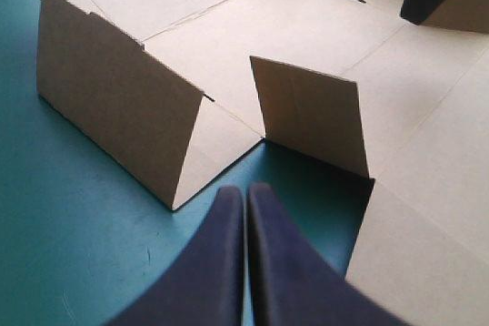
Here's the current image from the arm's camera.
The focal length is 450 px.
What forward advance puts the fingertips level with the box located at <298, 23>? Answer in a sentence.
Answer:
I'd say 16.5 inches.
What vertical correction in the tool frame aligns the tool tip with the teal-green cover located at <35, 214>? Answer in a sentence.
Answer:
It's 4.4 inches down.
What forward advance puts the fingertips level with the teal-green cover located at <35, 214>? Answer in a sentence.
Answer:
I'd say 6.5 inches.
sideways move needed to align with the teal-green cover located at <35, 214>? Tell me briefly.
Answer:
Maybe 5.5 inches to the left.
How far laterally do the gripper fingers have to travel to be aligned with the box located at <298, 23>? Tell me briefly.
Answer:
Something like 2.8 inches to the right.
